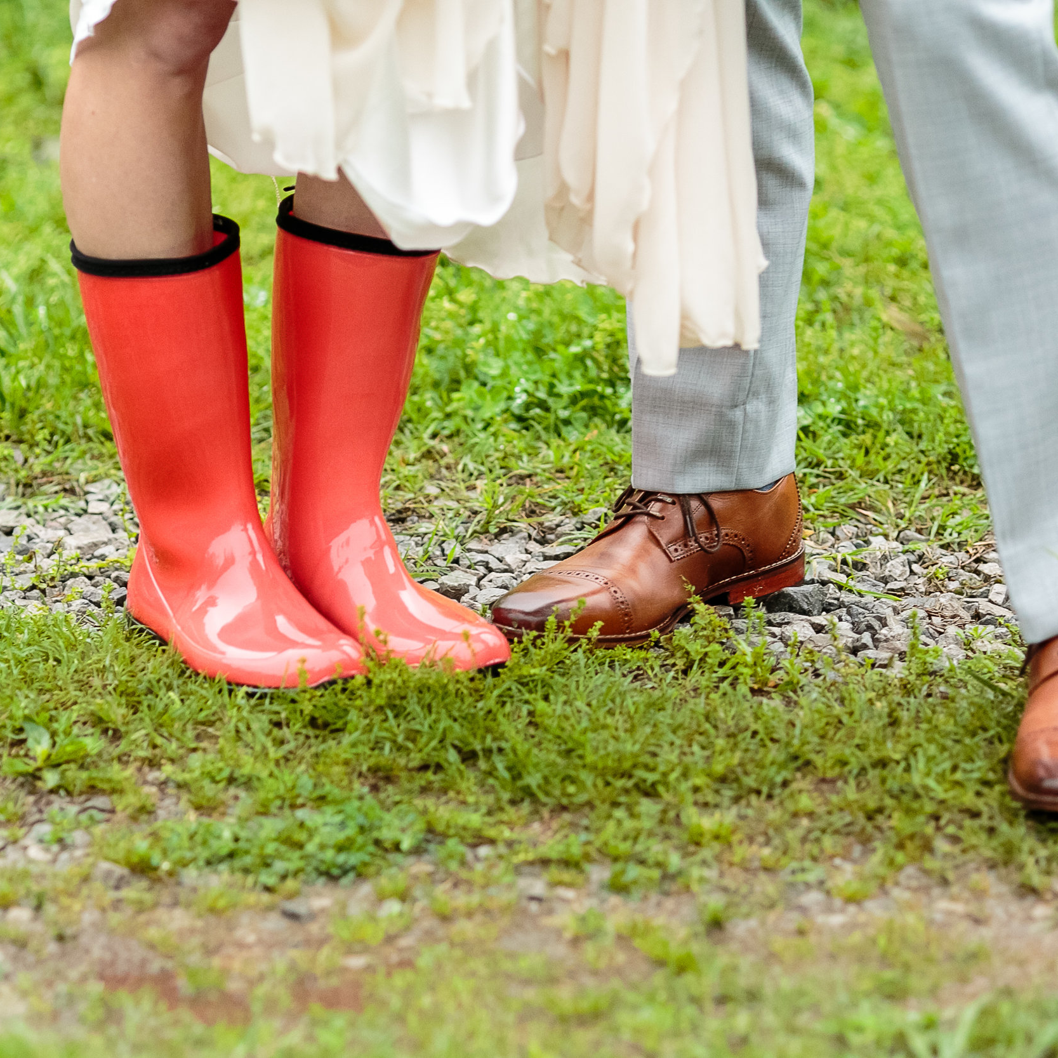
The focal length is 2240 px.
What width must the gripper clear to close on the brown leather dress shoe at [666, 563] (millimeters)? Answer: ~89mm.
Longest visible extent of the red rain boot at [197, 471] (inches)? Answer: ~10.9in.
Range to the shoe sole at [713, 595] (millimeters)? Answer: ~1565mm.
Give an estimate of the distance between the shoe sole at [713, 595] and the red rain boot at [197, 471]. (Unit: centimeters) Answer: ~37.5cm.
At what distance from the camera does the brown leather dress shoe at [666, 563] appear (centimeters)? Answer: ~152.4cm.
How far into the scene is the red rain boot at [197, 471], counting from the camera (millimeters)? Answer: ~1425mm.
